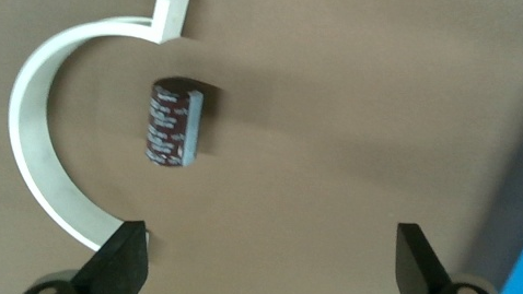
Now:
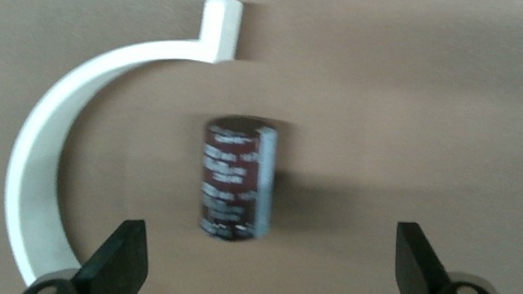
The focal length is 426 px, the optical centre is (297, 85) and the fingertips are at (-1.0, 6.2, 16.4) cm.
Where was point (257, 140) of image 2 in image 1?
[187, 100]
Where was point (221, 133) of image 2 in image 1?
[161, 93]
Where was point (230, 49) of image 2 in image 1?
[176, 30]
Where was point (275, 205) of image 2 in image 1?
[199, 143]
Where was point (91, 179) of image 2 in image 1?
[71, 109]
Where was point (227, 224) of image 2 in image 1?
[162, 154]
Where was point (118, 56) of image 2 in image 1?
[89, 29]
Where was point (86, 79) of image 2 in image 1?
[66, 43]
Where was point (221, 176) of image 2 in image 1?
[159, 121]
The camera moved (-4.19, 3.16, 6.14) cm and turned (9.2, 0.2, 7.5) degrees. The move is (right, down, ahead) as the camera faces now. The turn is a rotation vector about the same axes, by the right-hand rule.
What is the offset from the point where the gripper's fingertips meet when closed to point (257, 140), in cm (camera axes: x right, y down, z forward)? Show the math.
Match in image 1: (187, 100)
Lens distortion: small
Without the rotation = (187, 100) rotated by (-9.2, -0.2, -7.5) degrees = (191, 184)
Shift in x = 191 - 257 = -66 px
Pixels from centre = 191 - 297 = -106 px
Depth = (focal length × move right - pixels from centre × move ahead) / shift = (426 × (-4.19) - (-106) × 6.14) / (-66) = (-1784.94 - (-650.84)) / (-66) = -1134.1 / (-66) = 17.2 cm
Right of the camera = (x - centre x) × depth / focal length = (257 - 297) × 17.2 / 426 = -1.6 cm
Down from the camera = (y - centre y) × depth / focal length = (140 - 85) × 17.2 / 426 = 2.2 cm
Offset = (right, down, depth) - fingertips = (-1.6, 2.2, 17.2) - (-1.0, 6.2, 16.4) = (-0.6, -4.0, 0.8) cm
Between the fingers? no
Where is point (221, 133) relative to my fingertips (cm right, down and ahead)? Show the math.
Match in image 1: (161, 93)
Lens distortion: small
Without the rotation = (161, 93) rotated by (-9.2, -0.2, -7.5) degrees = (163, 180)
Shift in x = 163 - 221 = -58 px
Pixels from centre = 163 - 297 = -134 px
Depth = (focal length × move right - pixels from centre × move ahead) / shift = (426 × (-4.19) - (-134) × 6.14) / (-58) = (-1784.94 - (-822.76)) / (-58) = -962.18 / (-58) = 16.6 cm
Right of the camera = (x - centre x) × depth / focal length = (221 - 297) × 16.6 / 426 = -3.0 cm
Down from the camera = (y - centre y) × depth / focal length = (133 - 85) × 16.6 / 426 = 1.9 cm
Offset = (right, down, depth) - fingertips = (-3.0, 1.9, 16.6) - (-1.0, 6.2, 16.4) = (-2.0, -4.3, 0.2) cm
Between the fingers? no
